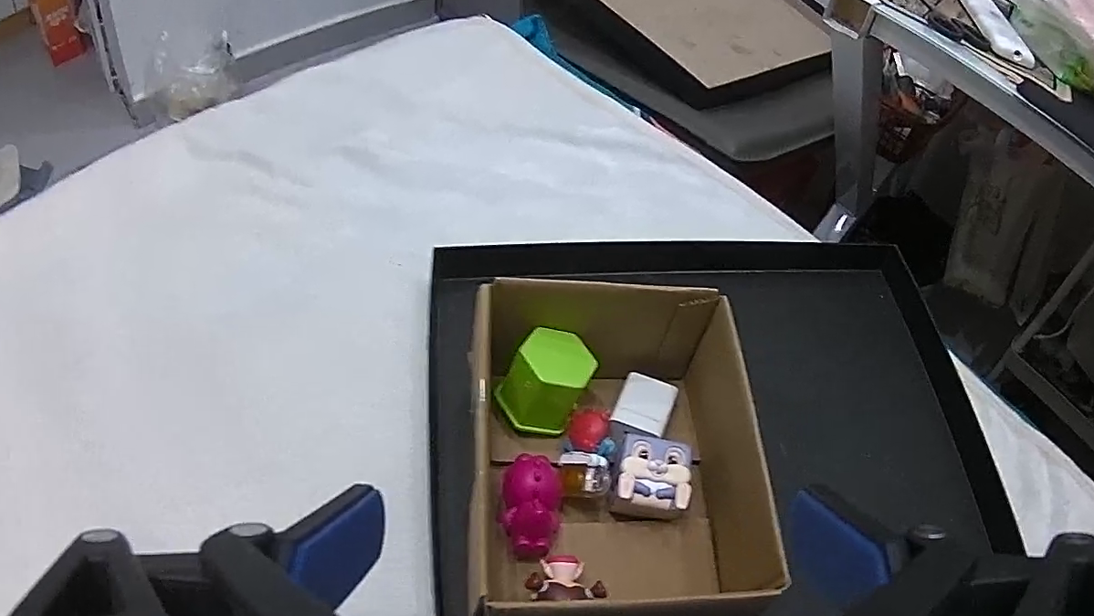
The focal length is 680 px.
Looking from the bottom of the picture upward, is the green hexagonal cup seen later than the grey bunny cube at pixel (656, 476)?
Answer: yes
Which side should I shove the cardboard box at pixel (745, 453) from, right or left, so it slides out of the frame across the closer side edge?
Answer: left
To move the cardboard box at pixel (745, 453) toward the middle of the image, do I slide it right or left?
Answer: left
